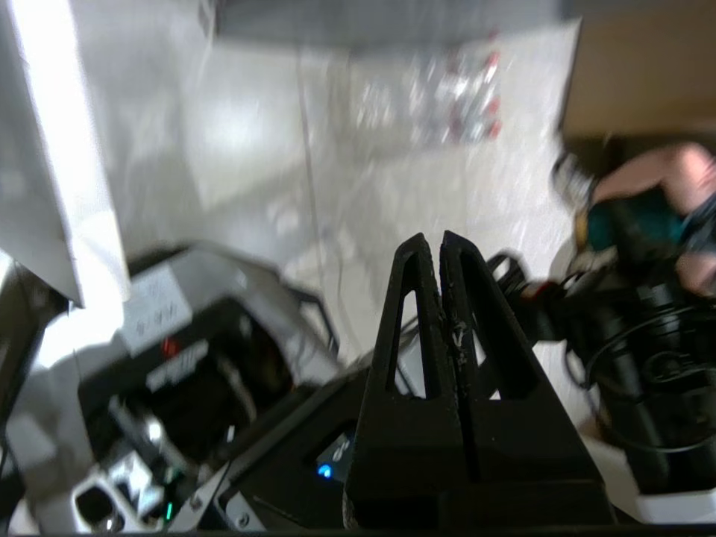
For this image, determine the depth of pixel (212,235). No need to be exact.
Answer:
about 42 inches
Measure the straight-line distance from pixel (212,235) to pixel (190,149). No need to be exact.
Answer:
about 7 inches
What distance separates pixel (60,374) from the camera? No need to be exact.
Answer:
about 26 inches
Is it pixel (271,113) or pixel (703,365) that's farther from the camera?
Answer:
pixel (271,113)
Pixel (265,291) vs pixel (353,66), which is nearer the lens?
Answer:
pixel (265,291)
Tell me the distance from the camera to pixel (190,149). No need to be exact.
Answer:
about 40 inches
Pixel (271,113) from pixel (703,365), distance? No need to be exact.
Answer:
about 38 inches
